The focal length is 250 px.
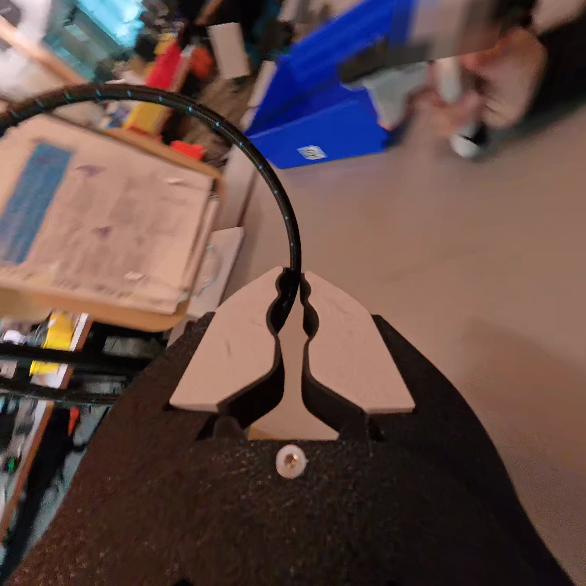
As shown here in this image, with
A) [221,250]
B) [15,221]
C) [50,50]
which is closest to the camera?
[15,221]

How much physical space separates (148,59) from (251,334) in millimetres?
6386

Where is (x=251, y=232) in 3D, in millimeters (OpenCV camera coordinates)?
(-93, -136, 555)

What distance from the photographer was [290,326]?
15.43 inches

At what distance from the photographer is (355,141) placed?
38.5 centimetres

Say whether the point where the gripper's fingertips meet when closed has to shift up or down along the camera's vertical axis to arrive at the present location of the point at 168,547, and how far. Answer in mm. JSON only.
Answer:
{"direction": "down", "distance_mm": 51}

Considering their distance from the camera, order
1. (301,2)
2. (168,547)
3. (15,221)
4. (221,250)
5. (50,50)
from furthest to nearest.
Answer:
(50,50), (301,2), (221,250), (15,221), (168,547)

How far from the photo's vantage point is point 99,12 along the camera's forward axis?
4578mm

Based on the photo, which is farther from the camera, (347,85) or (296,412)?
(296,412)

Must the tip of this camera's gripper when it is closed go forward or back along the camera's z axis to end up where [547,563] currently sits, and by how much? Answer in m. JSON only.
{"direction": "back", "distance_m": 0.103}

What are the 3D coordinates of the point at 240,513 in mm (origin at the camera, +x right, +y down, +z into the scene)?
(-9, 38, 42)

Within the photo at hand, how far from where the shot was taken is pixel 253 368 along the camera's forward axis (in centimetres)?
7.2

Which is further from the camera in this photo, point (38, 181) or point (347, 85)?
point (38, 181)

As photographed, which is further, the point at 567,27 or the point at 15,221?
the point at 15,221

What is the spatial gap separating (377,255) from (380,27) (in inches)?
15.21

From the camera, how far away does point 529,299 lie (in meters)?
0.223

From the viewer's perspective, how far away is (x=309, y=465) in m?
0.049

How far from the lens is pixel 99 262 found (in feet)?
1.321

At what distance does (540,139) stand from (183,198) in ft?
1.692

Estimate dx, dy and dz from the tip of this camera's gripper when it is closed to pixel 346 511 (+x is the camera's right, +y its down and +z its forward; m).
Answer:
(0.010, 0.049, -0.100)

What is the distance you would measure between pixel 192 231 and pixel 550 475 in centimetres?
53.5

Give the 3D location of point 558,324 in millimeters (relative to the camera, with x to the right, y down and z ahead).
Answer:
(223, 26, 206)

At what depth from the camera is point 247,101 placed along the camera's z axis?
9.514ft

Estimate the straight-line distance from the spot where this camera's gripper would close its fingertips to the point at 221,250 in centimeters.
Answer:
50.6

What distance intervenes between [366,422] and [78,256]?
1.642 ft

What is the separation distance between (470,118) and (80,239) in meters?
0.551

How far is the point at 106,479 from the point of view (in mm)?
50
